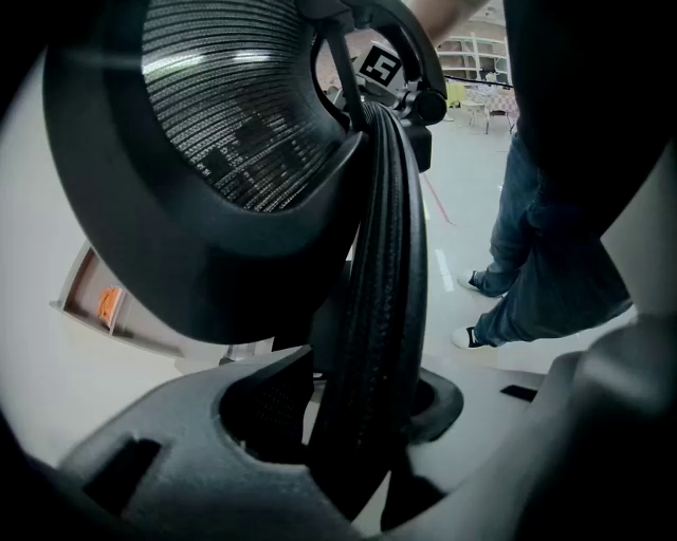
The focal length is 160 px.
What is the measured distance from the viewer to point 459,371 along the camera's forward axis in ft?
2.143

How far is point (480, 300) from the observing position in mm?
808

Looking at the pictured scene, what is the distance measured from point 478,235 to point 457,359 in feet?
3.068

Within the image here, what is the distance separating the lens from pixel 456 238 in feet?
3.478

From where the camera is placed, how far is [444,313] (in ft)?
2.814

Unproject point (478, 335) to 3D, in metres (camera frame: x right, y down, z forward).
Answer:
(0.775, 0.379, 0.676)

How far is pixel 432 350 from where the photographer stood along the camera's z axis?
0.773 m

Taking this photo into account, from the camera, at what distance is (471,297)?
842 mm

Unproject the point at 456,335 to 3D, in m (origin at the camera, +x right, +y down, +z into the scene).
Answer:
(0.679, 0.394, 0.756)

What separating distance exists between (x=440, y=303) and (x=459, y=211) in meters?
0.851

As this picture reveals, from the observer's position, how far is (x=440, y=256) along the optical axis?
41.08 inches

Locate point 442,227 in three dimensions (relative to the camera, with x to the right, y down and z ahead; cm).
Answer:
(84.1, -31.8, 113.7)

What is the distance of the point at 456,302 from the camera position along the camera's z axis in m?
0.863

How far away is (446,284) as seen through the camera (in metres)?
0.937
